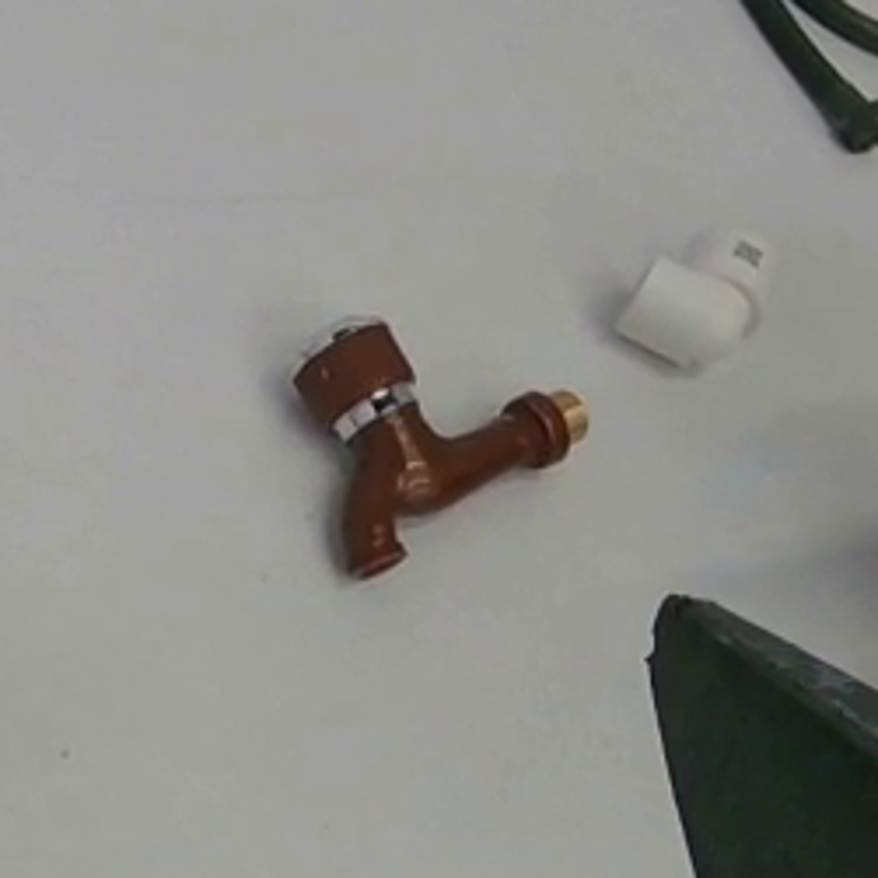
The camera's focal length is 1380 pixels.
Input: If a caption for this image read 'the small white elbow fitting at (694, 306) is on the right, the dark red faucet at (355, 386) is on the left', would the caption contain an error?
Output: no
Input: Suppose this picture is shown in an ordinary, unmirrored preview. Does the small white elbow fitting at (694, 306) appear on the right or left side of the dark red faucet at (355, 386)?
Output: right
